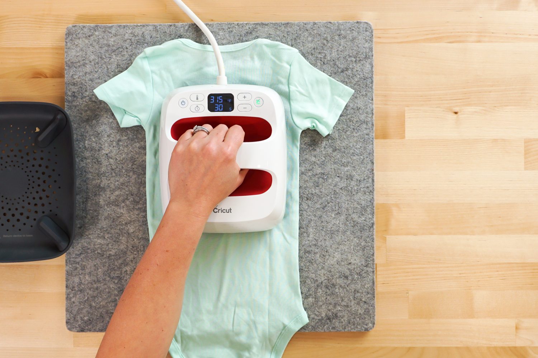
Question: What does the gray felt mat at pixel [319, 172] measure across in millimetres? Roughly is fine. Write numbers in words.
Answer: Four hundred forty-three millimetres.

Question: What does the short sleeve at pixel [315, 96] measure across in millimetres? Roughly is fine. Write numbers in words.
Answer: Eighty-one millimetres.

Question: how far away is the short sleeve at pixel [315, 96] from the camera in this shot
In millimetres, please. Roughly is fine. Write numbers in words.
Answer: Six hundred forty-nine millimetres.

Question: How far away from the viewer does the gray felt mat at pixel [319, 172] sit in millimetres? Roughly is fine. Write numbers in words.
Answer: Six hundred sixty-four millimetres.

